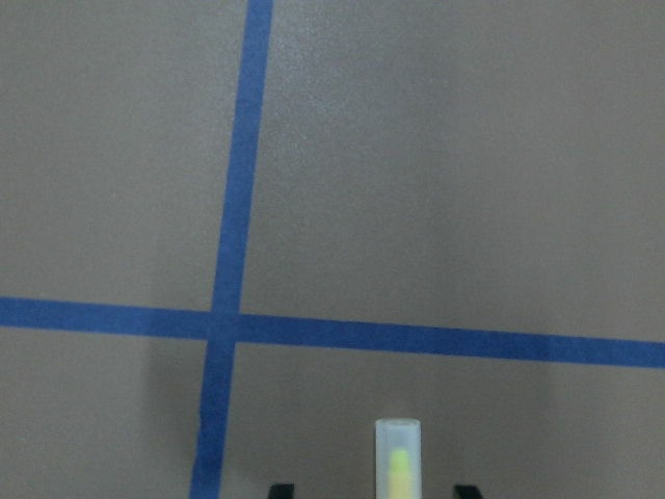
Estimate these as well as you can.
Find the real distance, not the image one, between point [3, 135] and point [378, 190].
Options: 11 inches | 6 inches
6 inches
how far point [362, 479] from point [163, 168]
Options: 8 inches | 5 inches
5 inches
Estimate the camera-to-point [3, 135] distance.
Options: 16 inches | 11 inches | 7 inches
7 inches
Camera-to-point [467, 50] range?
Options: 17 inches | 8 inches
8 inches
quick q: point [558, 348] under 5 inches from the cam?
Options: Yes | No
No
